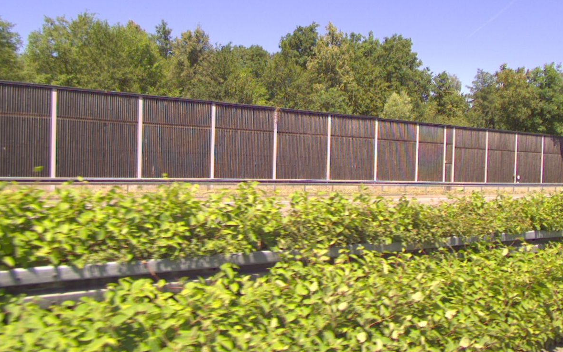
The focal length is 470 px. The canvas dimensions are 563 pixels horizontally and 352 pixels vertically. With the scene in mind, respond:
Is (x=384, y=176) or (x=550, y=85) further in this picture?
(x=550, y=85)

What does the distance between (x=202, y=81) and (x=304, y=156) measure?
57.5 feet

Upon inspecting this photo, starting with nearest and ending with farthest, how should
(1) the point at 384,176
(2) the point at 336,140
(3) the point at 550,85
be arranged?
(2) the point at 336,140 < (1) the point at 384,176 < (3) the point at 550,85

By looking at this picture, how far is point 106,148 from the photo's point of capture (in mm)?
22864

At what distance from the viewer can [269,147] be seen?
1093 inches

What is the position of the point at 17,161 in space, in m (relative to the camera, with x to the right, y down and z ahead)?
(-11.86, -0.63, 20.86)

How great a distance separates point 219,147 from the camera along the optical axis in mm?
26064

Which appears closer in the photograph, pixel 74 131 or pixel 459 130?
pixel 74 131

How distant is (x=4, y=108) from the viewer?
67.0 feet

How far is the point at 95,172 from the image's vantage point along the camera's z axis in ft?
74.1

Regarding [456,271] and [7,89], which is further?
[7,89]

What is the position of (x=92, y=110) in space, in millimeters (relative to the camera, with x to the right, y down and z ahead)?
(-9099, -3057, 22418)

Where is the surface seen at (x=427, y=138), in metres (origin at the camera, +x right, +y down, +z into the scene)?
(10.79, -2.67, 35.10)

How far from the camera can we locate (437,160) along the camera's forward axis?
3567 cm

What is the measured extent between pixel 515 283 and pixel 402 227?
3.84 ft

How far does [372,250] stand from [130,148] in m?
20.8

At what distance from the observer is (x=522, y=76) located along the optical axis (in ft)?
143

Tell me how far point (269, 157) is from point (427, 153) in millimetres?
13607

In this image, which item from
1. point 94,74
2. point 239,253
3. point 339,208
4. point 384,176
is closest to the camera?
point 239,253

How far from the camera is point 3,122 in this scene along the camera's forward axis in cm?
2045

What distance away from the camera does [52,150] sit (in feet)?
70.7

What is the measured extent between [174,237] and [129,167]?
20901 millimetres

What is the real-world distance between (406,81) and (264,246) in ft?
202
